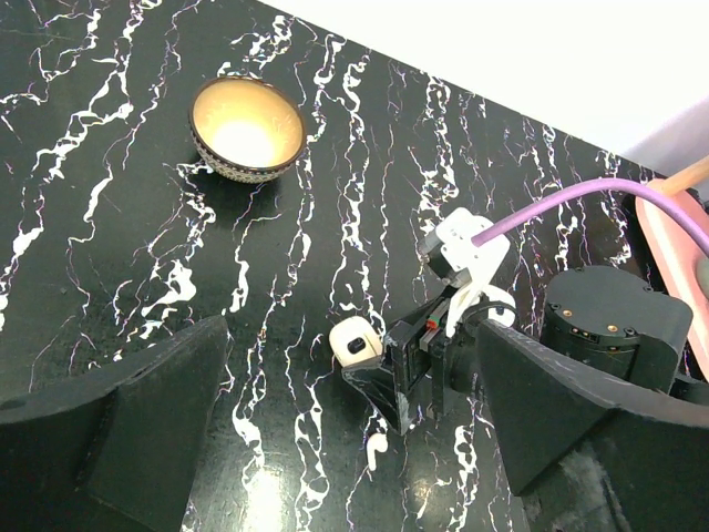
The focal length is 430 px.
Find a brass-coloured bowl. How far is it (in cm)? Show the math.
Location: (247, 126)
Opposite edges: (192, 129), (305, 129)
Size in the image = 305 - 192 = 113 px
True size: about 10.9 cm
Distance from the camera = focal length * true size / size in the image = 430 * 10.9 / 113 = 41.5 cm
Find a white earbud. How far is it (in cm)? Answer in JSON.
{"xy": [378, 443], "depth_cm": 39.8}
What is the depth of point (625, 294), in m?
0.230
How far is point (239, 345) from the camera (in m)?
0.387
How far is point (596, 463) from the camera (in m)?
0.076
